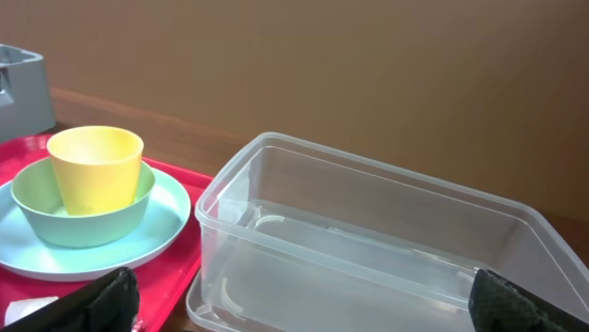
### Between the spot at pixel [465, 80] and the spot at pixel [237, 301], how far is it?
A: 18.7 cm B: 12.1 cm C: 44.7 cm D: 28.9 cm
C

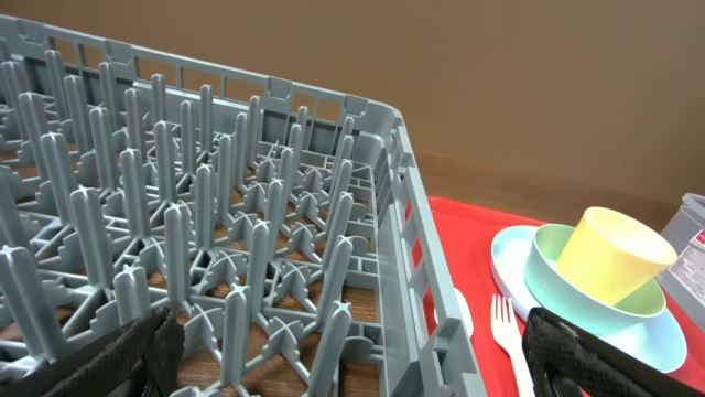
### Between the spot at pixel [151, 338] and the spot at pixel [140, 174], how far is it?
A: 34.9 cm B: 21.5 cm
B

